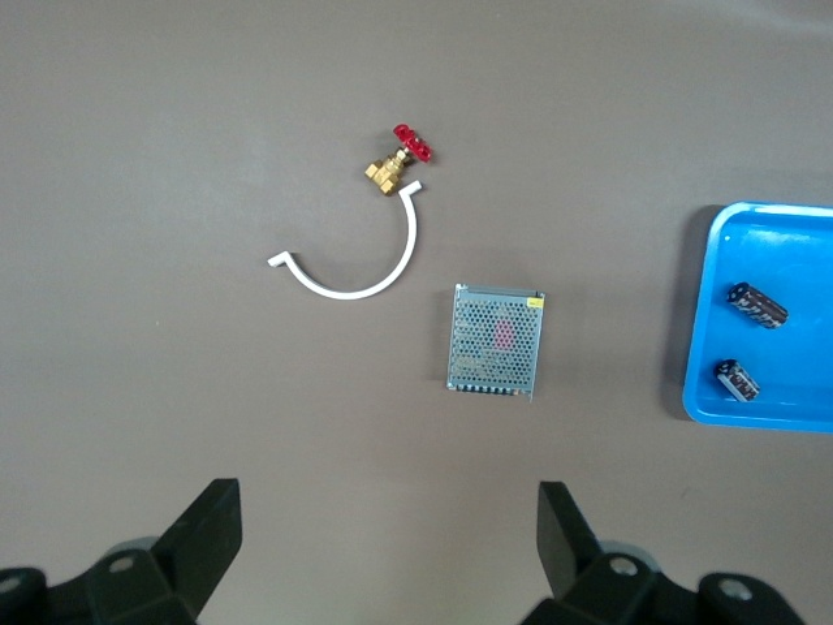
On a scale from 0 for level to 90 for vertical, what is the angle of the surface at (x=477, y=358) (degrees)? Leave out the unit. 3
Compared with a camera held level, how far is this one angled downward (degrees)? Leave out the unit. 81
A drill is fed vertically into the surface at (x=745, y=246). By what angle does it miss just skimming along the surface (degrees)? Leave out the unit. 90
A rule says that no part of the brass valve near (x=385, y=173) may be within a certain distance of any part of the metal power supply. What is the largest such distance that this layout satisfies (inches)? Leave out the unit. 5.1
